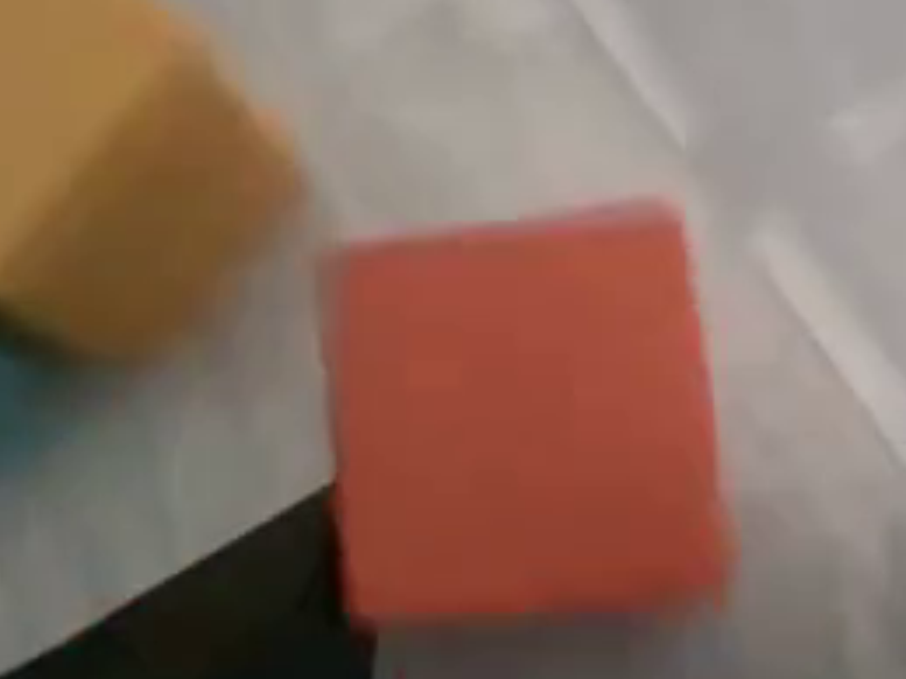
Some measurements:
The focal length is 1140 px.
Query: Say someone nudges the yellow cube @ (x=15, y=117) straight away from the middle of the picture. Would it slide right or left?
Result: left
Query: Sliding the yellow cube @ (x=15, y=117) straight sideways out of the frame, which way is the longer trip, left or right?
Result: right
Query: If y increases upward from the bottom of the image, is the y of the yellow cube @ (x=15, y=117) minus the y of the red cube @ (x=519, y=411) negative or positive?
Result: positive
